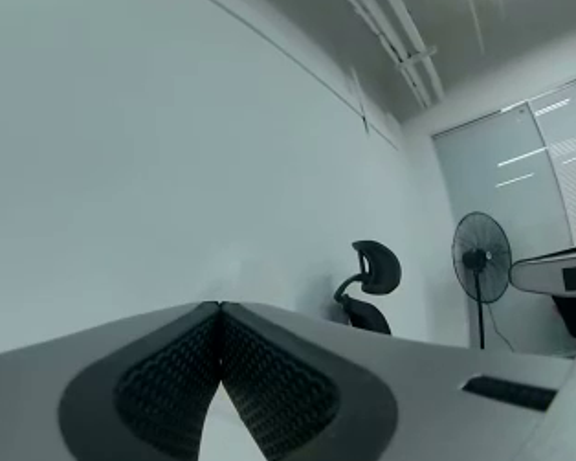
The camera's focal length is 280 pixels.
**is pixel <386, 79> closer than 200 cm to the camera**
No.

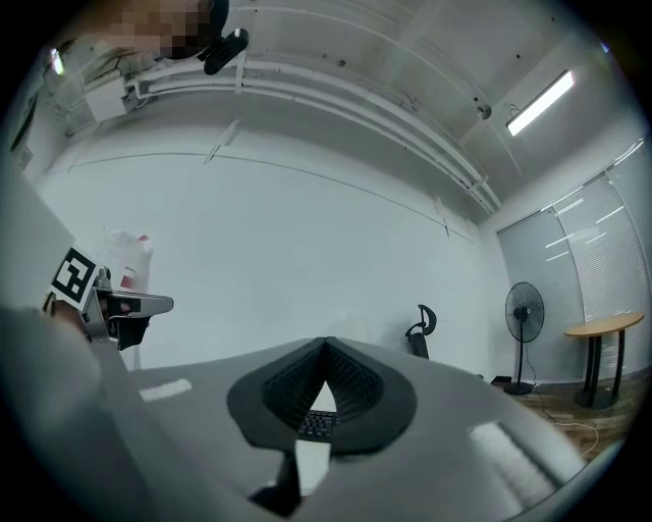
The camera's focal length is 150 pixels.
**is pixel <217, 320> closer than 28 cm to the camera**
No.

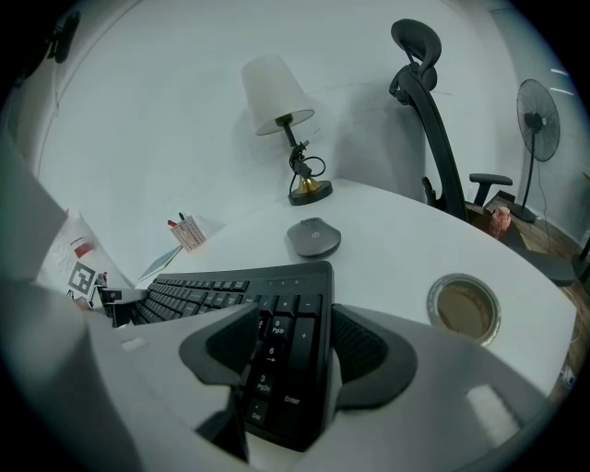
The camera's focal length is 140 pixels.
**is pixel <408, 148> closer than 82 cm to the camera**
Yes.

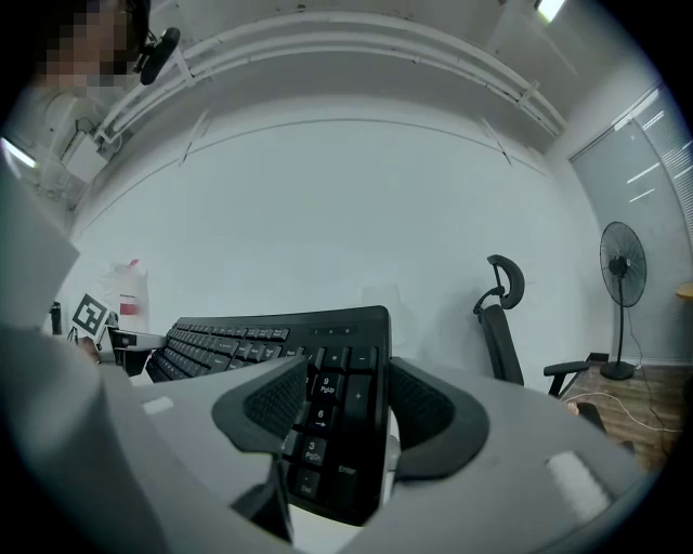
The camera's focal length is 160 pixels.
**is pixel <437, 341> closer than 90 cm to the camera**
Yes.

